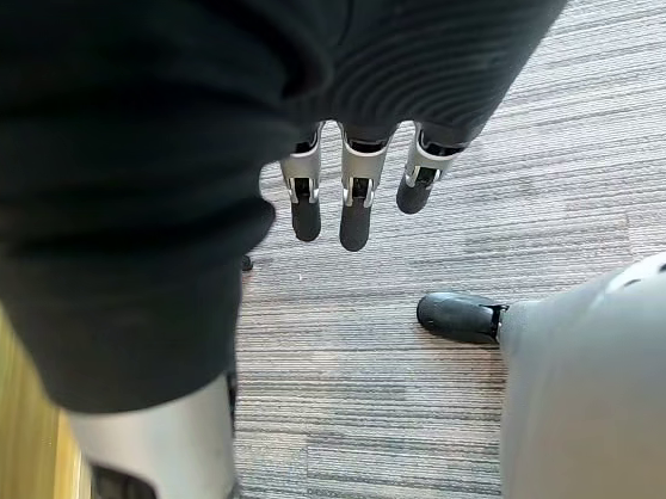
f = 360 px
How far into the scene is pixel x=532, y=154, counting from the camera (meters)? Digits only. 0.528
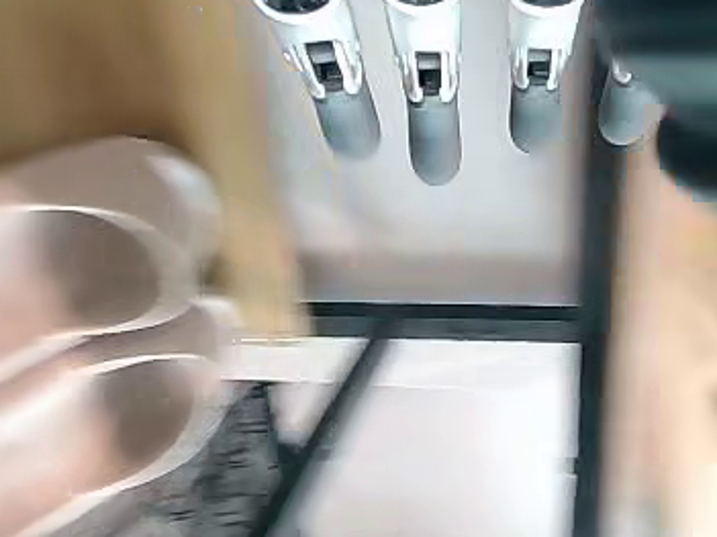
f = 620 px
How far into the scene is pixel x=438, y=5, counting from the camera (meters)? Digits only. 0.104
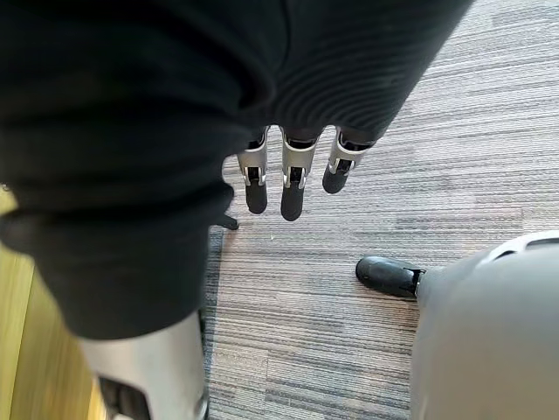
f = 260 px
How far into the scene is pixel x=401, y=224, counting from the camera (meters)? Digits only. 0.527
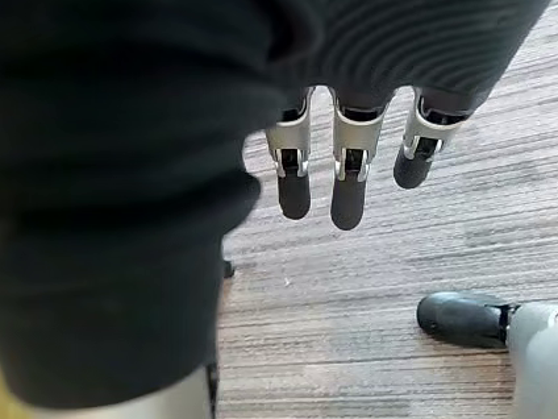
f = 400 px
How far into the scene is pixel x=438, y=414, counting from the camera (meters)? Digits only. 0.479
